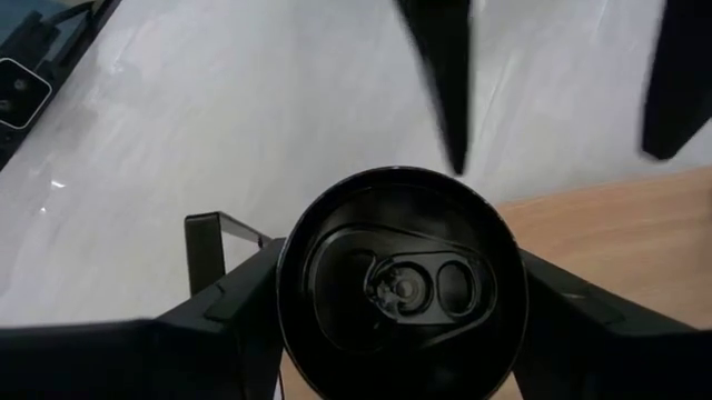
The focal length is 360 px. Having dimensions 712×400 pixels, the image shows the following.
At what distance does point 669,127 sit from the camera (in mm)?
122

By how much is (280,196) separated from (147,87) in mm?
150

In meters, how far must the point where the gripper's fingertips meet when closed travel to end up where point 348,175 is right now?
0.204

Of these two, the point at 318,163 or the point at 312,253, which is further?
the point at 318,163

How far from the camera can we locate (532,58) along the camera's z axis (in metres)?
0.348

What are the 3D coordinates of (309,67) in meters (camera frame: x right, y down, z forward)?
(-0.041, -0.121, 0.324)

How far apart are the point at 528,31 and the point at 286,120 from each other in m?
0.254

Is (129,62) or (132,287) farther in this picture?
(129,62)

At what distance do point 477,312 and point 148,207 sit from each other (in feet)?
0.943

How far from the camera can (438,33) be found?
0.093m

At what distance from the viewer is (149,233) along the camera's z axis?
28.5 centimetres

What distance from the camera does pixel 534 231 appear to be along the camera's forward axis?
263 mm

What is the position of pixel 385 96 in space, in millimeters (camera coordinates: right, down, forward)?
(27, -95, 326)

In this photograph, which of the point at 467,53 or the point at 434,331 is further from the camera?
the point at 467,53

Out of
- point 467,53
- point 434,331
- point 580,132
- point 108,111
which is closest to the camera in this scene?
point 434,331

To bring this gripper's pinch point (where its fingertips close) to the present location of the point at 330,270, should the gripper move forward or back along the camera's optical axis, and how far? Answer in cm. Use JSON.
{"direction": "back", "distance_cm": 3.1}

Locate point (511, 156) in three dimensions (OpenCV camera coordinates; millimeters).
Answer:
(141, -41, 326)

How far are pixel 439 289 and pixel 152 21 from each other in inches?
14.24

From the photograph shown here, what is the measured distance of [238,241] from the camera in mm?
290

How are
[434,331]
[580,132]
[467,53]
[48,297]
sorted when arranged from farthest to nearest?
[580,132]
[48,297]
[467,53]
[434,331]

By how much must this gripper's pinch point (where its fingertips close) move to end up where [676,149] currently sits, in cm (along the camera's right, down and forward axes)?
(9.9, -3.6, 1.3)

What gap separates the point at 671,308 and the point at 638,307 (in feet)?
0.880

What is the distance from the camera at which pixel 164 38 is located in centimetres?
31.7

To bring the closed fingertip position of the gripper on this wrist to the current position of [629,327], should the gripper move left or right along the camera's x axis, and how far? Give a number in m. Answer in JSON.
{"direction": "right", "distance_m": 0.037}

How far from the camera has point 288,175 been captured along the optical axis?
30.4 cm

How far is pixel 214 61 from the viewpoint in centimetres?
31.7

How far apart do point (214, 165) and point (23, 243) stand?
153 mm
